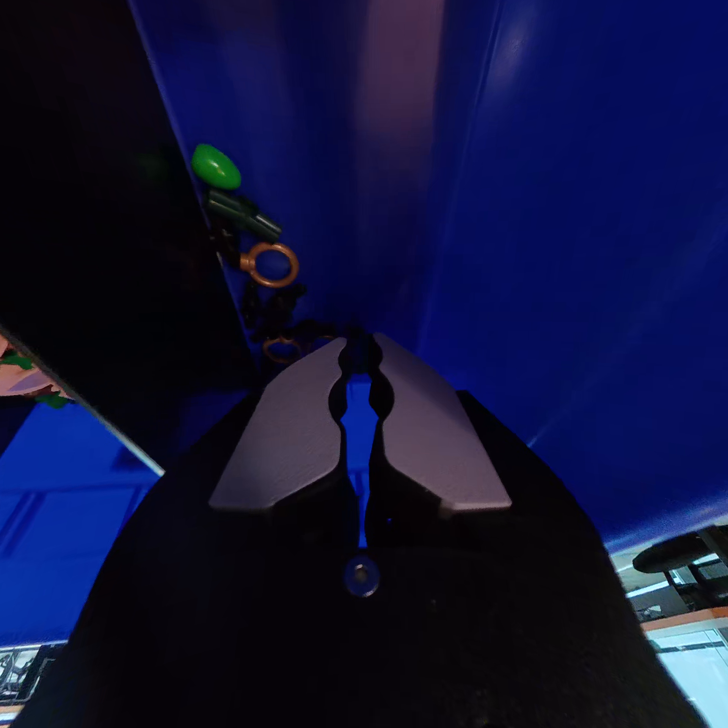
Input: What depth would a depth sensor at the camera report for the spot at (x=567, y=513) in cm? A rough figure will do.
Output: 6 cm
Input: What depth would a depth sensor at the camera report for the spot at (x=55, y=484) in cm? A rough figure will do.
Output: 14 cm
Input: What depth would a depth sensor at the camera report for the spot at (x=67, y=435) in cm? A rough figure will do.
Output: 15 cm
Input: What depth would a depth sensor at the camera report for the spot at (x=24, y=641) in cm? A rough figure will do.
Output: 10 cm
